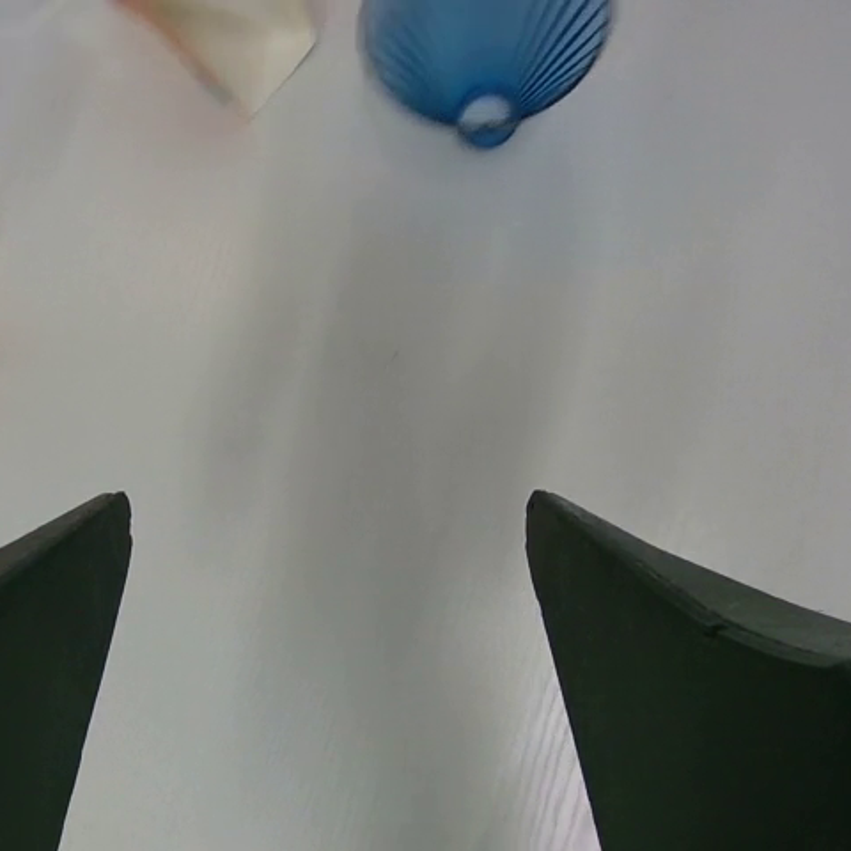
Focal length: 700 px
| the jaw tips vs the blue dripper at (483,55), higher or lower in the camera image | Lower |
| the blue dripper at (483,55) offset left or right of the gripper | Right: 0.070 metres |
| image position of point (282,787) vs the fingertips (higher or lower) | Lower |
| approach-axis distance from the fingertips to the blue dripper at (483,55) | 0.246 metres |
